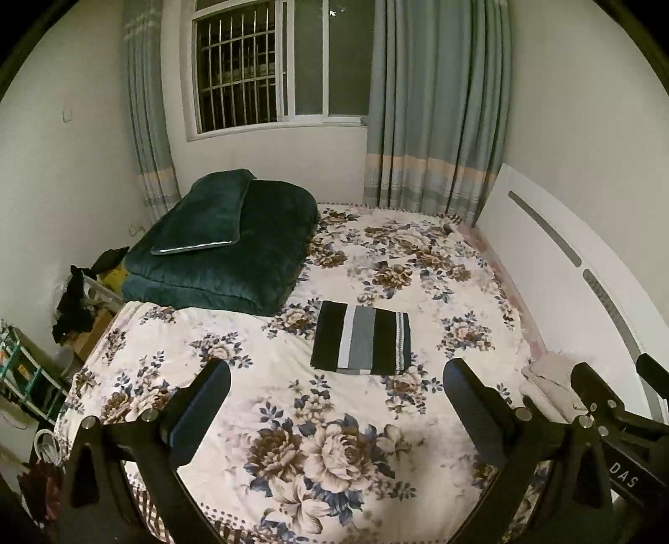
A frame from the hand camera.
The distance between the lens and the flowered bedspread at (x=343, y=452) is 0.557 m.
Edge to edge, the striped garment at (x=362, y=344) spans 0.302 m.
As far as I can tell, the headboard at (x=556, y=267) is 0.787 m from the camera.
Looking at the pale crumpled cloth at (x=548, y=384) and the dark green quilt at (x=225, y=252), what sits nearer the lens is the pale crumpled cloth.
As far as I can tell, the striped garment at (x=362, y=344) is 0.765 m from the camera.
